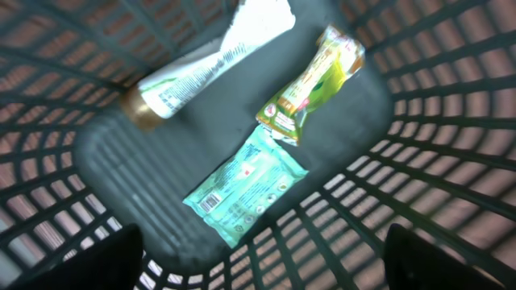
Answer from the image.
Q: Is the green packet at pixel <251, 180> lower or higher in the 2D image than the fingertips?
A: higher
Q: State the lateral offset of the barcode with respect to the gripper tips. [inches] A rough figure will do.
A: left by 2
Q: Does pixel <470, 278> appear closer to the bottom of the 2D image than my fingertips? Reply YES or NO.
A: YES
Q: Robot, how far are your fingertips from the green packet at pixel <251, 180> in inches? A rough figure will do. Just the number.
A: 9
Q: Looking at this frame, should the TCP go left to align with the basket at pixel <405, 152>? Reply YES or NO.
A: NO
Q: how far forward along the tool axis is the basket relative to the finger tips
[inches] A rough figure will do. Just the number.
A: 7
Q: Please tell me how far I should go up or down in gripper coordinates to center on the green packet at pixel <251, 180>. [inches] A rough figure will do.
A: down by 4
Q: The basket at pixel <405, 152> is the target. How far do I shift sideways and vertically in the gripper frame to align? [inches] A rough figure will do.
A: right by 6 and down by 2
